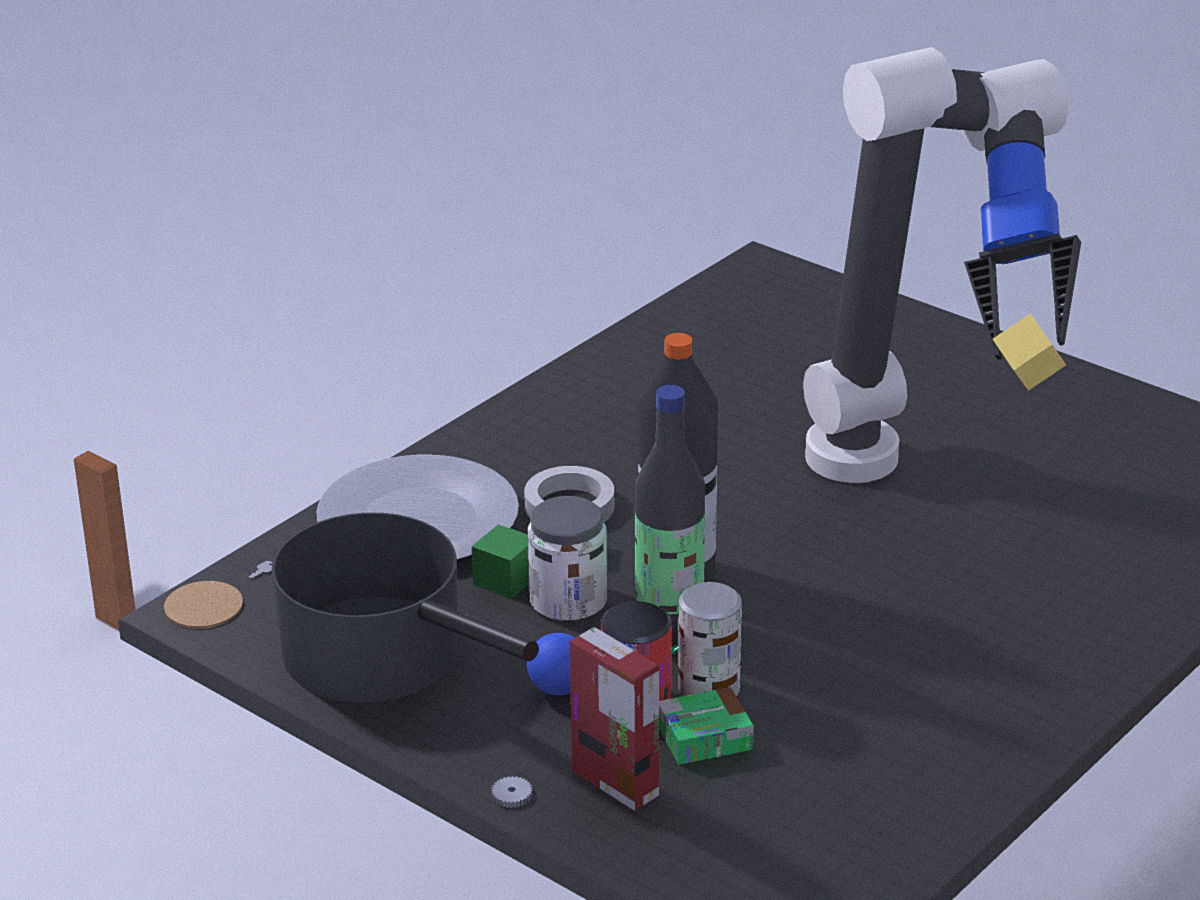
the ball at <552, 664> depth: 9 feet
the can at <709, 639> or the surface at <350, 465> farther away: The surface at <350, 465>
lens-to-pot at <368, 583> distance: 10 feet
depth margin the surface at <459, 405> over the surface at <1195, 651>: 7 feet
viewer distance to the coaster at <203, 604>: 10 feet
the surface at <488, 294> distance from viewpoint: 18 feet
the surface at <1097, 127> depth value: 20 feet
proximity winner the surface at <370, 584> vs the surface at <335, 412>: The surface at <370, 584>
